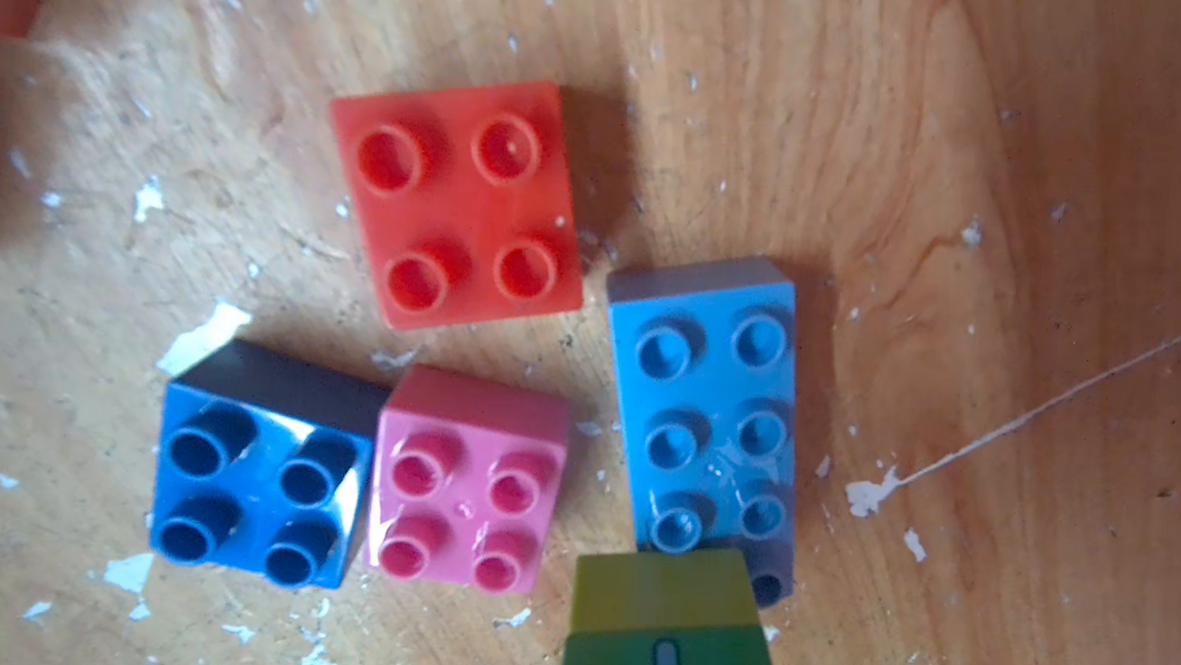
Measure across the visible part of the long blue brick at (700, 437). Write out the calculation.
Physical size ≈ 3.0 cm
Endpoints: (625, 445), (793, 428)
Apparent size = √((793 - 625)² + (445 - 428)²) = 169 px
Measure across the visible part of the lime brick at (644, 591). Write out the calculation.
Physical size ≈ 3.0 cm
Endpoints: (574, 594), (750, 587)
Apparent size = √((750 - 574)² + (594 - 587)²) = 176 px
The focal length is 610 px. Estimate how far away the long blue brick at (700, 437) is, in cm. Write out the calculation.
Distance from the camera = focal length × physical size / apparent size = 610 × 3.0 / 169 = 10.8 cm
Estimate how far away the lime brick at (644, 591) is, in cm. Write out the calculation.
Distance from the camera = focal length × physical size / apparent size = 610 × 3.0 / 176 = 10.4 cm
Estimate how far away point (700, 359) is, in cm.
10.4
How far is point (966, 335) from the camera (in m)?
0.131
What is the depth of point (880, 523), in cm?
14.7
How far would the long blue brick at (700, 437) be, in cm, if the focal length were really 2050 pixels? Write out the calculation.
Distance from the camera = focal length × physical size / apparent size = 2050 × 3.0 / 169 = 36.4 cm
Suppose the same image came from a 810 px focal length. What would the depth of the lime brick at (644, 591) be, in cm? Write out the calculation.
Distance from the camera = focal length × physical size / apparent size = 810 × 3.0 / 176 = 13.8 cm
